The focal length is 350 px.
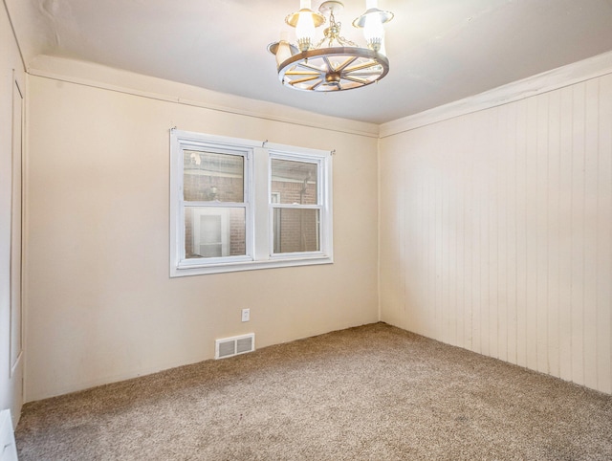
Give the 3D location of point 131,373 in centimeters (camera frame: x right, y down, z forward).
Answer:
(-140, 114, 277)

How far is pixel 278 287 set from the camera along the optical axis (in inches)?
140

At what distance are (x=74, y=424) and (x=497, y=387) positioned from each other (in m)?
2.89

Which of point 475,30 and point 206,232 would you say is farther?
point 206,232

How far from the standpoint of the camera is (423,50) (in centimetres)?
236

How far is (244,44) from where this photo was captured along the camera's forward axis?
2.29 metres

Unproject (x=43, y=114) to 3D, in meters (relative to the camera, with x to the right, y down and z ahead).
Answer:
(-1.86, -0.82, 2.45)

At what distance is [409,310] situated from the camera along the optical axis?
12.9 feet

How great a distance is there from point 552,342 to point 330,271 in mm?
2086

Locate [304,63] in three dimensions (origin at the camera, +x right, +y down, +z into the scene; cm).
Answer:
(-1, -87, 180)

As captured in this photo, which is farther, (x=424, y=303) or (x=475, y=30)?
(x=424, y=303)

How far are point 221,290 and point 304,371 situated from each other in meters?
1.04

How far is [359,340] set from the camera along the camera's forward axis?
11.9 feet

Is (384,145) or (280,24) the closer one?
(280,24)

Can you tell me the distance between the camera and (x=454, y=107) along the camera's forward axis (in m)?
3.40

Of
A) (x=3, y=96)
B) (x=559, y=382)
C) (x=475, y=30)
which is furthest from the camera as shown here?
(x=559, y=382)

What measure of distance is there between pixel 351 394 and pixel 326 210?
1.99 metres

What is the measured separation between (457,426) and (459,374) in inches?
31.4

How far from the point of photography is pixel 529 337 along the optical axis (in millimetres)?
2898

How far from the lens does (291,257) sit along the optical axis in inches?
144

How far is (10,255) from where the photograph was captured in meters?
1.99

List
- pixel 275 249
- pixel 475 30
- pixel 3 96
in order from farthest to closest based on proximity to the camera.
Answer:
1. pixel 275 249
2. pixel 475 30
3. pixel 3 96

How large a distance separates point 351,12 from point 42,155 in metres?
2.28
